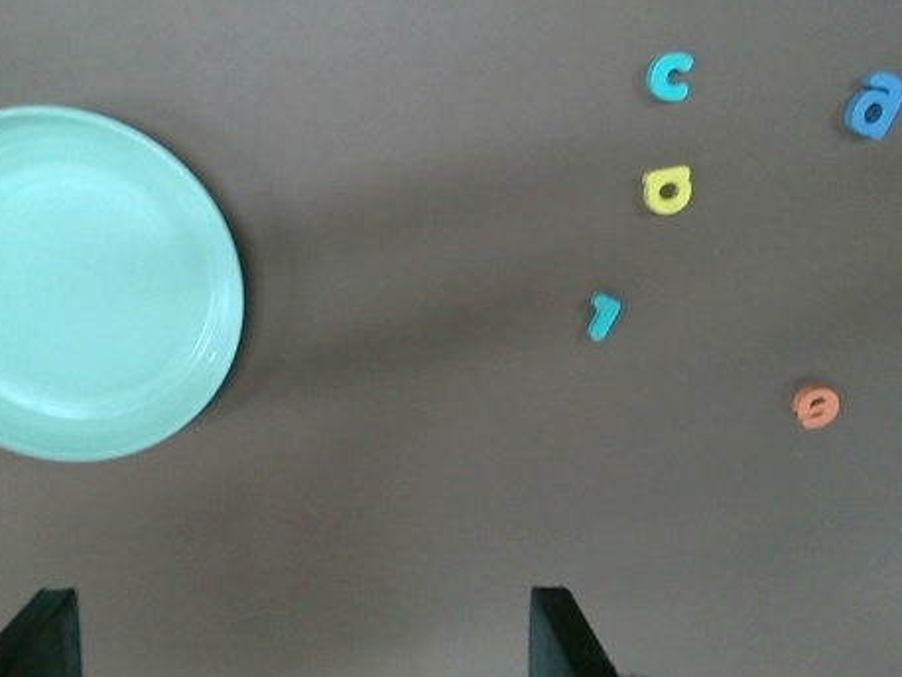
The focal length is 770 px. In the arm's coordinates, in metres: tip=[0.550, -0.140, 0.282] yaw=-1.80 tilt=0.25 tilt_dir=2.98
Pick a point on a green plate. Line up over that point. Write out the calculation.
Green plate: at (58, 282)
Spot straight below the gripper: (326, 260)
Offset right in the picture ~ -0.150 m
Offset up in the picture ~ -0.006 m
Picture right, in the arm's axes = (cos(yaw), sin(yaw)) = (cos(-1.80), sin(-1.80)) = (-0.227, -0.974)
Picture up, in the arm's axes = (-sin(yaw), cos(yaw)) = (0.974, -0.227)
Move = offset right * picture right + offset up * picture up = -0.150 * (-0.227, -0.974) + (-0.006) * (0.974, -0.227) = (0.028, 0.147) m
Target = tip + move = (0.550, -0.140) + (0.028, 0.147) = (0.578, 0.007) m
Distance to move = sqrt(0.028**2 + 0.147**2) = 0.150 m
Already lined up (within 0.02 m)? 0.150 >= 0.02, so no
